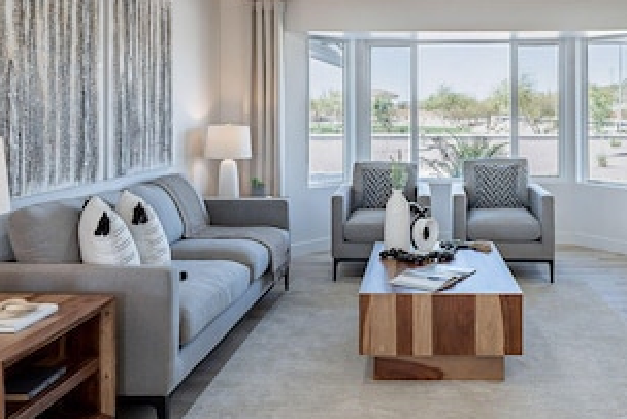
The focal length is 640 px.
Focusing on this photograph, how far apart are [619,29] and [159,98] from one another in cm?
401

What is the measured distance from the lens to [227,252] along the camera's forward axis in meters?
4.02

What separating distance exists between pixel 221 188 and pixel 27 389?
3.11 m

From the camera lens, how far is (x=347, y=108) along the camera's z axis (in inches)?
263

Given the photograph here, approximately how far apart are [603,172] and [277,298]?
140 inches

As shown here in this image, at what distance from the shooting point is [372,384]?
3286 mm

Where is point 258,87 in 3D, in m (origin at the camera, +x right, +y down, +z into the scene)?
(-0.47, -1.10, 5.77)

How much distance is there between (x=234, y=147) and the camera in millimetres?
5308

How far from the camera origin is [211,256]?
3.99 m

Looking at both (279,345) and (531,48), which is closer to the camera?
(279,345)

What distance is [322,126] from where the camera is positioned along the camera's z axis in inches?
255

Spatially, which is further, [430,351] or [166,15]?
[166,15]

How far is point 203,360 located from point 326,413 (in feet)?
2.71

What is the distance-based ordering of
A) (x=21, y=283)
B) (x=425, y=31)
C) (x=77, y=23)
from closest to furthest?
(x=21, y=283) → (x=77, y=23) → (x=425, y=31)

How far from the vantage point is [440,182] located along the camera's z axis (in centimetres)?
675

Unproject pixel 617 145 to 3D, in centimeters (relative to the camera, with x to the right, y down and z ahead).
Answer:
(303, -62, 598)

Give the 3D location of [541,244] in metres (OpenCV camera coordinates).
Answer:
(1.82, 0.28, 4.97)

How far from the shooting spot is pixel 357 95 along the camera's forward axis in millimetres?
6762

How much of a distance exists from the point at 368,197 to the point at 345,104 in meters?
1.30

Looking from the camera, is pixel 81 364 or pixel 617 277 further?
pixel 617 277

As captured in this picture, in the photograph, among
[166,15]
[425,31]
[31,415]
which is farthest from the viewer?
[425,31]

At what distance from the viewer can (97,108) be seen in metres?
3.94

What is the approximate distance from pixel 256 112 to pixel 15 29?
111 inches
